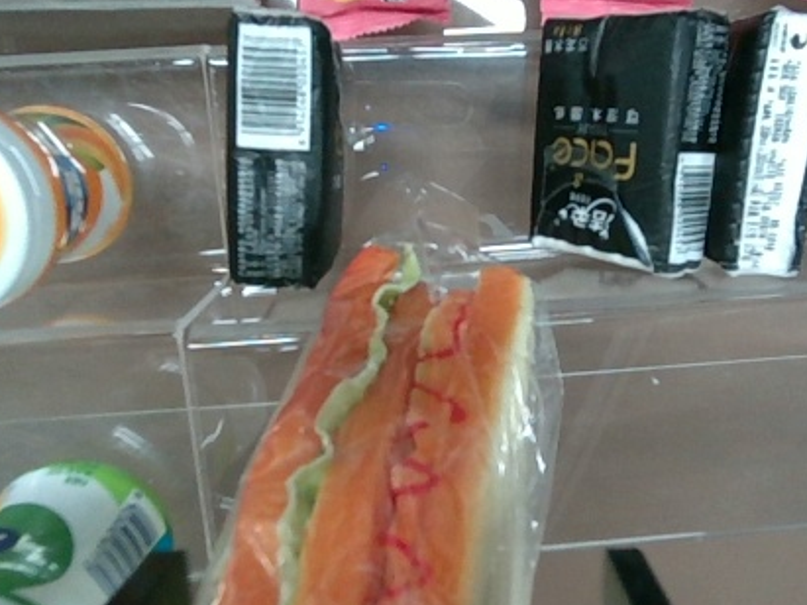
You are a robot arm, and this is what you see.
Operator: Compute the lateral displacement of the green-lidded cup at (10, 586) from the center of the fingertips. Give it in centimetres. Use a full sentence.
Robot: The side-to-side move that centers the gripper on the green-lidded cup at (10, 586) is 8.1 centimetres to the left.
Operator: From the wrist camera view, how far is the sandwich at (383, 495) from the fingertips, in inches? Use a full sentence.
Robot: Distance from the claw tips to the sandwich at (383, 495) is estimated at 1.0 inches.
